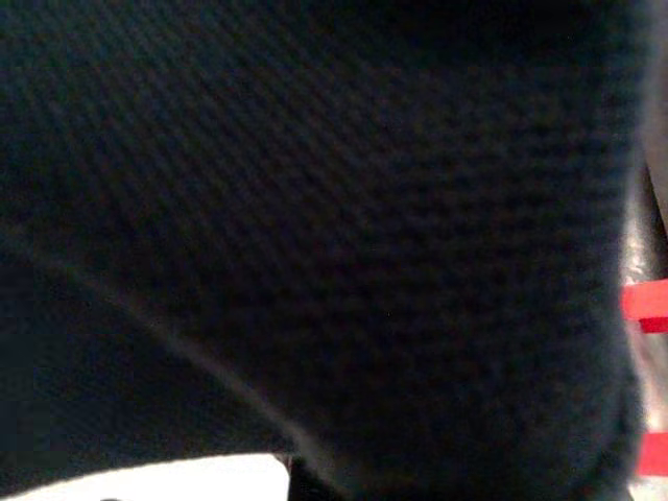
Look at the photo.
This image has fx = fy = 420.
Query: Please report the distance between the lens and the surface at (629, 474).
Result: approx. 7.6 centimeters
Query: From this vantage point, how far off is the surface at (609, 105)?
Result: approx. 6.6 centimeters
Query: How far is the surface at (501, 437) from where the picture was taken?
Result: approx. 6.7 centimeters
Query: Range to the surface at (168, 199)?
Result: approx. 6.2 centimeters
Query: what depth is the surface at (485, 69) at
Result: approx. 6.9 centimeters
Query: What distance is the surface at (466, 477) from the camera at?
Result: approx. 6.7 centimeters
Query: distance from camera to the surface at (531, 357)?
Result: approx. 6.7 centimeters
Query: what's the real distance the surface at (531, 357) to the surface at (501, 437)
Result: approx. 1.4 centimeters
